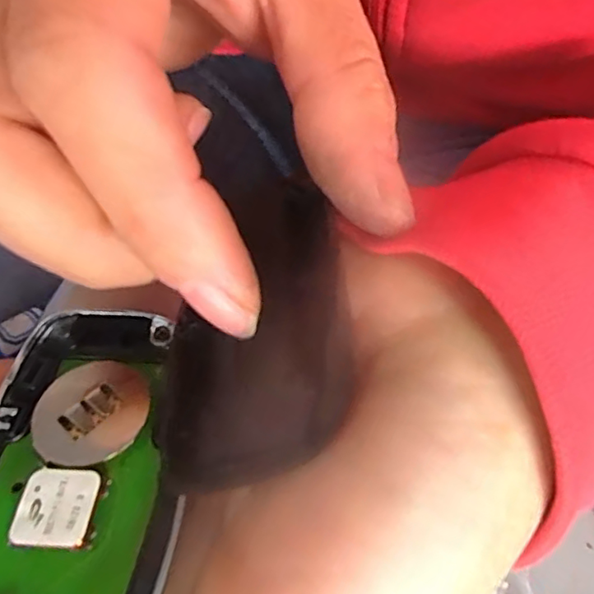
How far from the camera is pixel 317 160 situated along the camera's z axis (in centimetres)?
8.6

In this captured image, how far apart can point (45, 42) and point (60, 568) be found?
0.242 ft

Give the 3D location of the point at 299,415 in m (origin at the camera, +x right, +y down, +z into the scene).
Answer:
(0.000, 0.016, 0.078)

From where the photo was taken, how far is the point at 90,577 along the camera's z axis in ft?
0.28

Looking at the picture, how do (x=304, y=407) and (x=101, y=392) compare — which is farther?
(x=101, y=392)

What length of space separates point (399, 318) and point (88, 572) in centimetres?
6.0

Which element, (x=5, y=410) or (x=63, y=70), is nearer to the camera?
(x=63, y=70)

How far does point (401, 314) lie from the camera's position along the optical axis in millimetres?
86

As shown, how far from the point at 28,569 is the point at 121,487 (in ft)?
0.05

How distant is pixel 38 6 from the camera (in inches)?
2.57

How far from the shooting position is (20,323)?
0.520 ft

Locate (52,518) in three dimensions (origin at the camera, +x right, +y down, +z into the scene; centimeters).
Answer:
(-3.7, 3.4, 8.7)

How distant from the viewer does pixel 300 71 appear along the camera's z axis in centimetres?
8.9

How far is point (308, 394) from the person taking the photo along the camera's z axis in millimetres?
79

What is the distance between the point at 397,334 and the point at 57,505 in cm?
5.9

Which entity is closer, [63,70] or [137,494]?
[63,70]

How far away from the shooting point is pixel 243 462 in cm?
7.9

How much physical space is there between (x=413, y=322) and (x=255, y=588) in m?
0.04

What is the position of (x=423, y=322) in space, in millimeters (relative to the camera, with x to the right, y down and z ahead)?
(19, 4, 83)

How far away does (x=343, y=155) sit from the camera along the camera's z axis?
0.08 m
